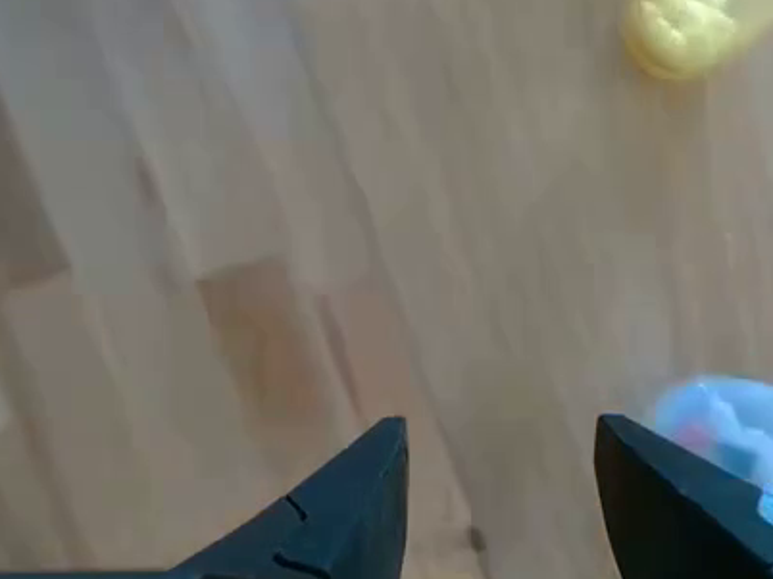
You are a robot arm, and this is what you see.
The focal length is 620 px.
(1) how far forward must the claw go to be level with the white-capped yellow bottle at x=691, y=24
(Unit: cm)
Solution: 4.1 centimetres
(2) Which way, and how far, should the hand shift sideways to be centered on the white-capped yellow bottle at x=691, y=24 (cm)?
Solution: 3.7 centimetres to the right
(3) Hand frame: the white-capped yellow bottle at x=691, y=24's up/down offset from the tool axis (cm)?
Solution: 7.0 centimetres up
